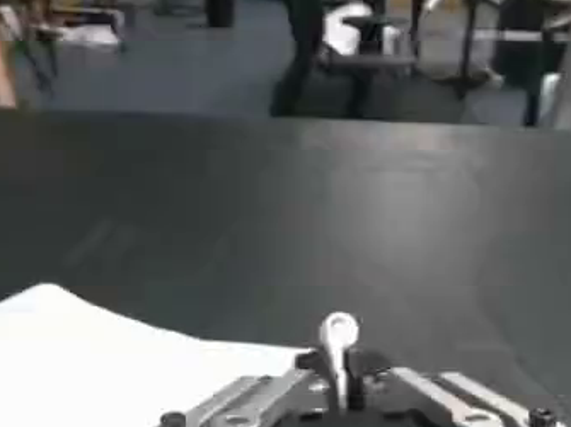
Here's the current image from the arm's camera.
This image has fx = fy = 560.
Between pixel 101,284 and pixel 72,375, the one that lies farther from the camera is pixel 101,284.
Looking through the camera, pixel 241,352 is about 236 millimetres away.
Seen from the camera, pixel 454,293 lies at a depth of 273 millimetres.
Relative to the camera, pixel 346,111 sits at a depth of 1453 millimetres.
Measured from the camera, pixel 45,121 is 501 millimetres away.
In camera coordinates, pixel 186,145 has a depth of 451 millimetres.
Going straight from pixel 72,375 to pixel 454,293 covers 178 millimetres.
